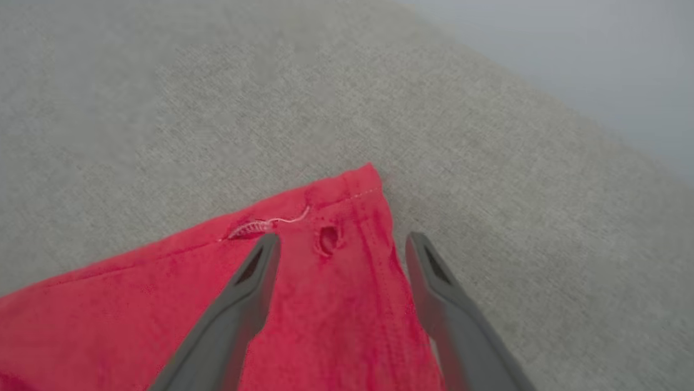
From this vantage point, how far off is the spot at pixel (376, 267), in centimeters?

Looks like 15.0 cm.

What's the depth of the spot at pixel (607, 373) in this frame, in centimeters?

Somewhere near 14.3 cm.

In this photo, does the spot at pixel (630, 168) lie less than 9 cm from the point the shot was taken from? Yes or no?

no

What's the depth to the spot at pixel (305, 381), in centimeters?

13.8 cm or so.

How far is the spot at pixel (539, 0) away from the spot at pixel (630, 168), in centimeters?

I'd say 16.8 cm.

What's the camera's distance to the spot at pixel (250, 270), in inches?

I'd say 3.5 in.

